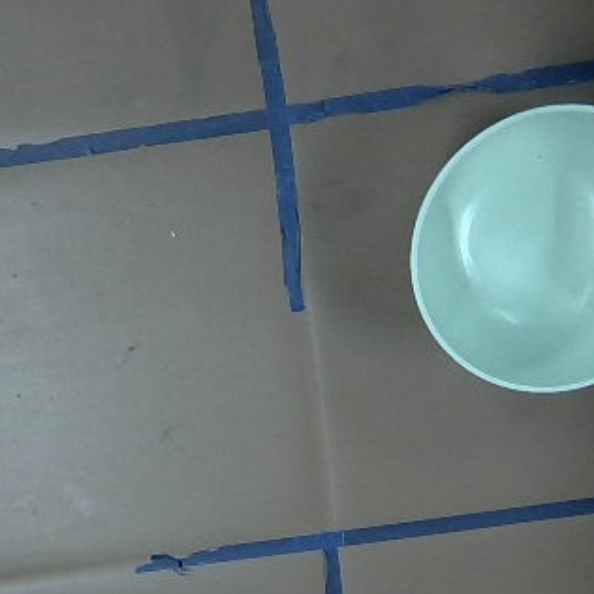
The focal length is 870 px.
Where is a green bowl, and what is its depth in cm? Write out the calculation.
Location: (557, 254)
Edge pixels: (557, 106), (557, 390)
Span in the image = 390 - 106 = 284 px
Actual span ~ 13.4 cm
Distance from the camera = focal length * actual span / span in the image = 870 * 13.4 / 284 = 41.0 cm
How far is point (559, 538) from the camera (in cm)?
50.0
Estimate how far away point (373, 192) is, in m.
0.45
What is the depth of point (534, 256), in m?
0.45
